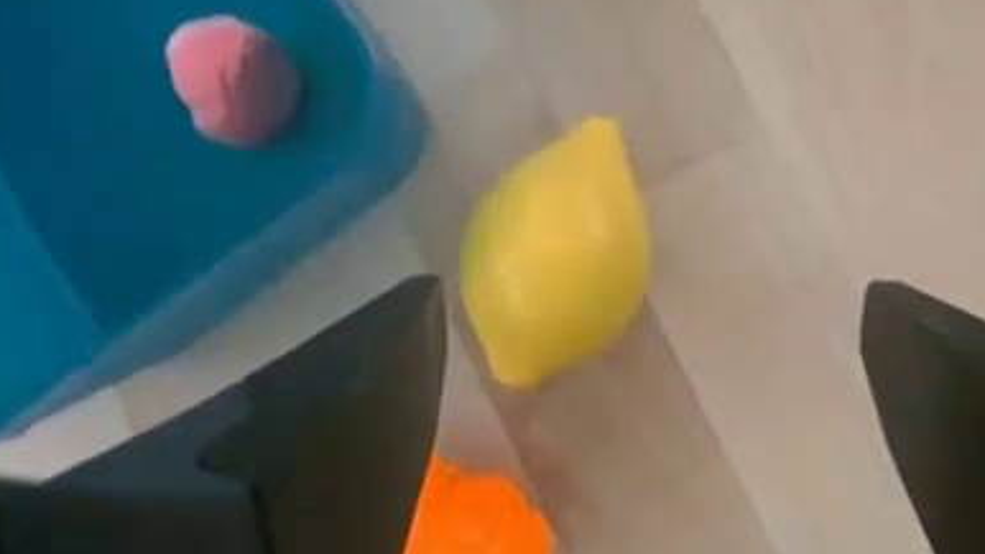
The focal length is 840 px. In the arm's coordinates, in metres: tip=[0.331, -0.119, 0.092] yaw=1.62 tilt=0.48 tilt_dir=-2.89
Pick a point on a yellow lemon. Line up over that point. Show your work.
Yellow lemon: pixel (557, 248)
Spot straight below the gripper: (662, 319)
Gap right in the image: about -0.022 m
Gap up in the image: about 0.016 m
Image right, in the arm's axes = (cos(yaw), sin(yaw)) = (cos(1.62), sin(1.62)) = (-0.049, 0.999)
Image up, in the arm's axes = (-sin(yaw), cos(yaw)) = (-0.999, -0.049)
Move = gap right * image right + gap up * image up = -0.022 * (-0.049, 0.999) + 0.016 * (-0.999, -0.049) = (-0.015, -0.023) m
New position = tip + move = (0.331, -0.119) + (-0.015, -0.023) = (0.316, -0.142) m
Length of the move = sqrt((-0.015)^2 + (-0.023)^2) = 0.027 m
Lined up before the move (within 0.02 m)? 0.027 >= 0.02, so no
